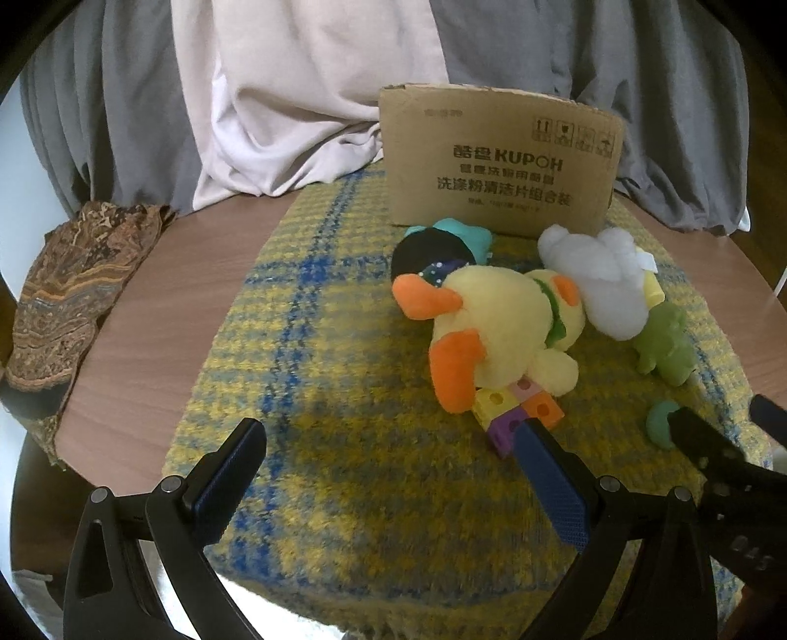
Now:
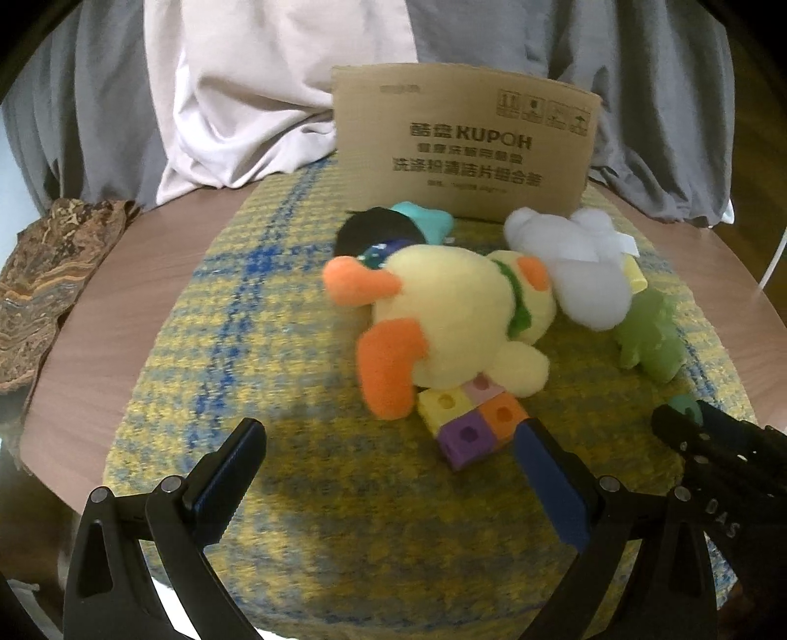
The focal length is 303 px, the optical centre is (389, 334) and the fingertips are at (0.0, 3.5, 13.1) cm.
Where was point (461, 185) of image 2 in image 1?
[498, 203]
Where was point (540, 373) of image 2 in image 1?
[572, 376]
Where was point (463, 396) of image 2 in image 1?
[509, 394]
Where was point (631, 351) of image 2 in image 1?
[648, 358]
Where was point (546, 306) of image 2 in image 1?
[577, 319]
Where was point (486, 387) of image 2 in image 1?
[528, 387]
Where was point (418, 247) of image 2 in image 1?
[473, 268]
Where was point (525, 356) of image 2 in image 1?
[559, 361]
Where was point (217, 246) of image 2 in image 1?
[266, 255]
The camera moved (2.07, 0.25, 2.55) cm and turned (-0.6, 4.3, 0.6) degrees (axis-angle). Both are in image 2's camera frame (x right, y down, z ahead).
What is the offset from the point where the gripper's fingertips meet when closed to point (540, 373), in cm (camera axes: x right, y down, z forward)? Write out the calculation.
In image 1: (572, 376)
Lens distortion: too large to triangulate
Depth by eye ≈ 14.0 cm
Right of the camera ≈ 7.7 cm
Down from the camera ≈ 2.0 cm
Offset = (right, down, depth) - fingertips = (7.7, 2.0, 14.0) - (0.0, 3.5, 13.1) = (7.7, -1.5, 0.9) cm
Between the fingers? no
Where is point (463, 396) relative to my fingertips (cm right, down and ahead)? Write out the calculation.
In image 1: (509, 394)
Lens distortion: too large to triangulate
Depth by eye ≈ 13.7 cm
Right of the camera = (x - centre x) · depth / focal length = (463 - 389) · 13.7 / 303 = 3.3 cm
Down from the camera = (y - centre y) · depth / focal length = (396 - 334) · 13.7 / 303 = 2.8 cm
Offset = (right, down, depth) - fingertips = (3.3, 2.8, 13.7) - (0.0, 3.5, 13.1) = (3.3, -0.7, 0.6) cm
Between the fingers? maybe
